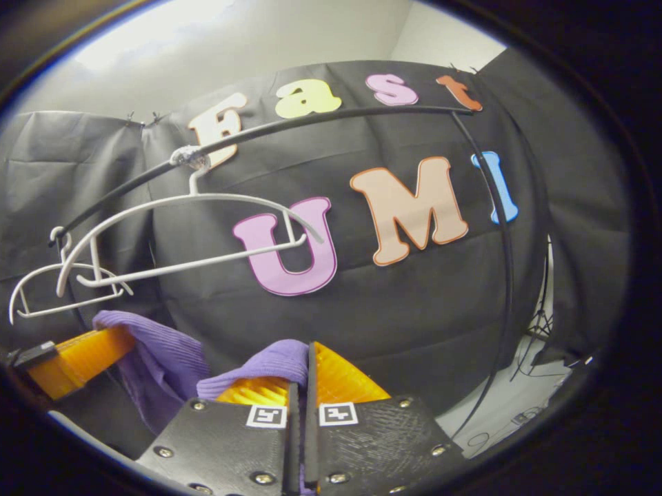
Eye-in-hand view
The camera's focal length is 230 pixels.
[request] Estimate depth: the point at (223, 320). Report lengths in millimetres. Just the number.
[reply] 605
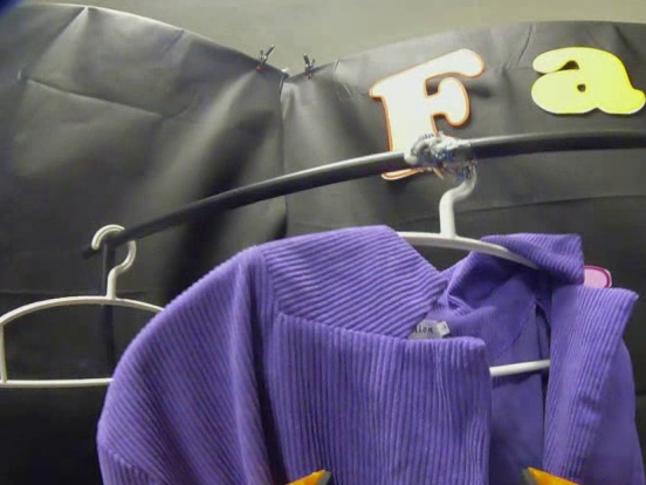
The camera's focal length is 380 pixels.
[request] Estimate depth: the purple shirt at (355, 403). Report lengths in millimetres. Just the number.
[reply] 147
